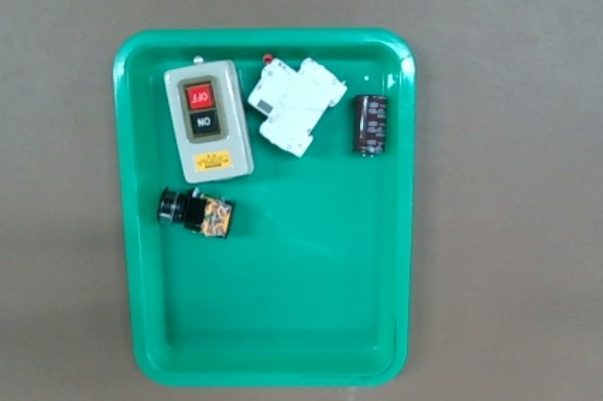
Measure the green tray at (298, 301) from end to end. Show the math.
Physical span ≈ 33.0 cm
Opposite edges: (263, 30), (267, 384)
Apparent span = √((267 − 263)² + (384 − 30)²) = 354 px
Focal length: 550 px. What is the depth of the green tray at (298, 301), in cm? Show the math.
Depth = focal length × physical span / apparent span = 550 × 33.0 / 354 = 51.3 cm
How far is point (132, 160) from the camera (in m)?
0.49
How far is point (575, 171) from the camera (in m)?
0.52
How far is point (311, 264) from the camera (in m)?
0.54
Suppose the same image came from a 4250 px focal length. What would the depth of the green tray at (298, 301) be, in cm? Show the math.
Depth = focal length × physical span / apparent span = 4250 × 33.0 / 354 = 396.2 cm
